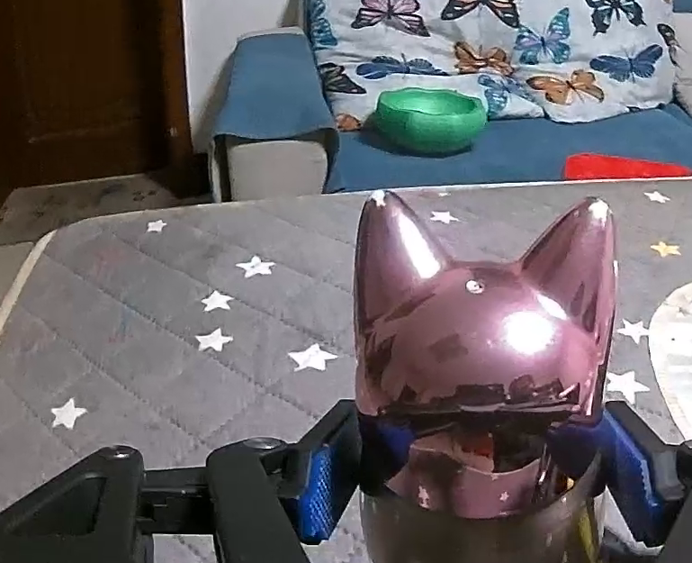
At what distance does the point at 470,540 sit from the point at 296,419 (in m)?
0.275

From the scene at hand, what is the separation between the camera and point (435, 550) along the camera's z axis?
0.372ft

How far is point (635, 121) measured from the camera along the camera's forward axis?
1.895 metres

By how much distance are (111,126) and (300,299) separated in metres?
2.231

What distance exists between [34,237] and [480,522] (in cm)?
232.5

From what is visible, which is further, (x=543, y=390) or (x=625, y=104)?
(x=625, y=104)

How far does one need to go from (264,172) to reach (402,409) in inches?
49.99

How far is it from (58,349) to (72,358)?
17 mm

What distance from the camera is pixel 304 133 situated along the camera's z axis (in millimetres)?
1347

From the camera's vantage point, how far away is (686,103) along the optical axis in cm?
196.5

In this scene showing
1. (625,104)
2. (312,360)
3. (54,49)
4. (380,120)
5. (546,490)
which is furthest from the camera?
(54,49)

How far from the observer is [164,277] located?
0.515 m

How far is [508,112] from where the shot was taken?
1.846 meters

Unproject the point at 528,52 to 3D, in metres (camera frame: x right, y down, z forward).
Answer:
(0.551, -0.713, 1.940)

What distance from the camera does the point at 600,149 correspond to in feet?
5.533

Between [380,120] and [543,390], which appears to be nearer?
[543,390]

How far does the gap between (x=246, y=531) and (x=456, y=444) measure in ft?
0.153

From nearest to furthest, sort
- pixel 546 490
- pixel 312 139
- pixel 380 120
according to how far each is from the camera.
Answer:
pixel 546 490
pixel 312 139
pixel 380 120

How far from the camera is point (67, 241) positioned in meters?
0.568

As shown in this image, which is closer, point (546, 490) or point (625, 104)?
point (546, 490)

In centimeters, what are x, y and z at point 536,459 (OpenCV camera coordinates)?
(3.2, 3.2, 11.1)

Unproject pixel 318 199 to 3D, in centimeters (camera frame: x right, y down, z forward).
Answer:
(-2.7, -7.5, 62.2)

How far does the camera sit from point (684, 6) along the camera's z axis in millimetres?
2062
